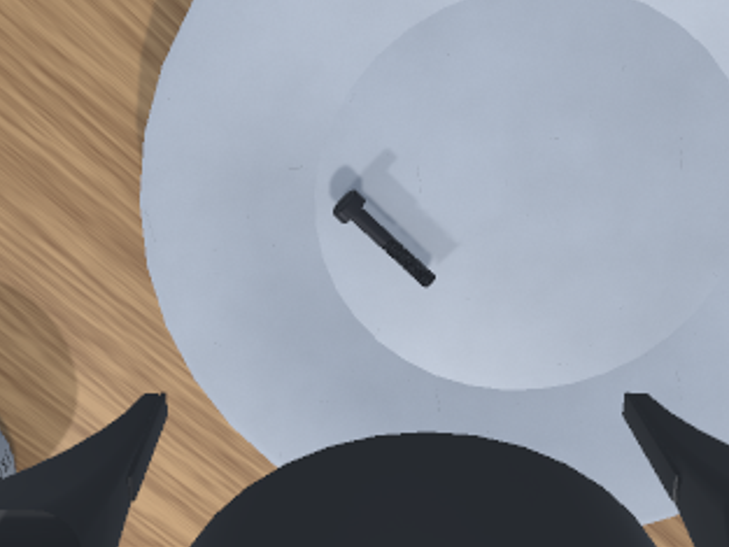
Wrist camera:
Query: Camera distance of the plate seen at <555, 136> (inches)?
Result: About 9.6 in.
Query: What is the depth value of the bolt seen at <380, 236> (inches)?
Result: 9.8 in from the camera.
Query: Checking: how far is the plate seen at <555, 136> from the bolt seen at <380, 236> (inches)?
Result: I get 2.6 in.
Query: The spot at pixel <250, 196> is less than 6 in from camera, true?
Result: nope
